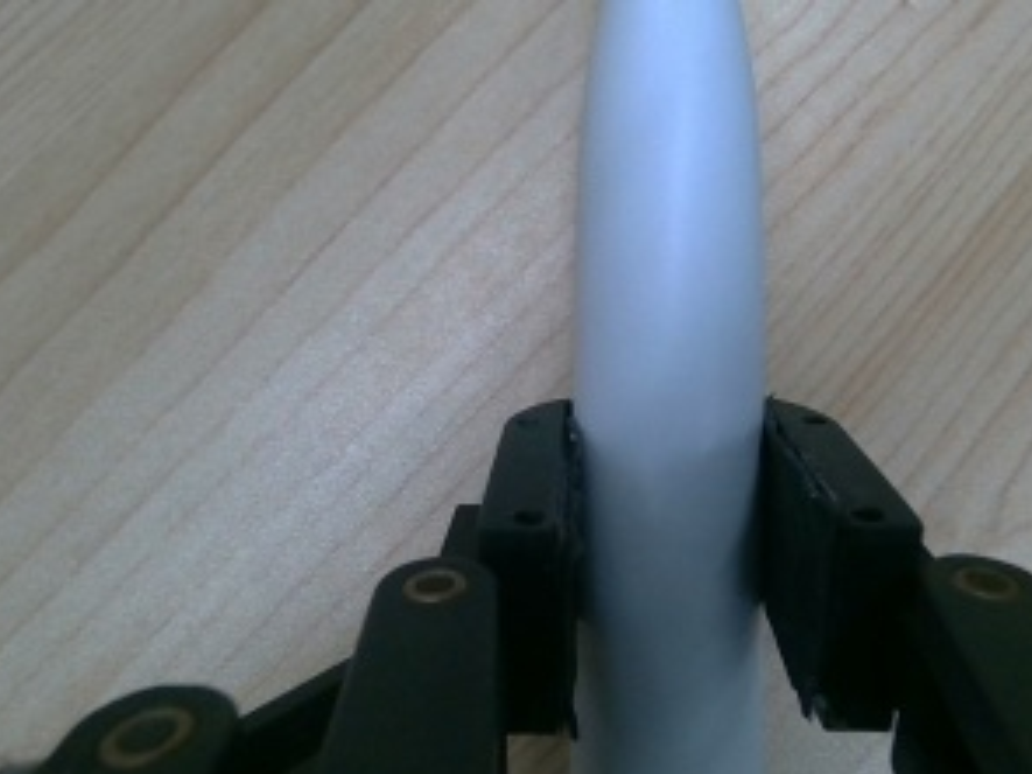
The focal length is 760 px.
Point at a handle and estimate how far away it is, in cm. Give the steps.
Location: (669, 264)
Edge pixels: (575, 420), (760, 420)
Apparent size = 760 - 575 = 185 px
Physical size ≈ 2.2 cm
Distance from the camera = focal length * physical size / apparent size = 760 * 2.2 / 185 = 9.0 cm
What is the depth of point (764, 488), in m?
0.091
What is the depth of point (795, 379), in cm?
11.3
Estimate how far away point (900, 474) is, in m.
0.114
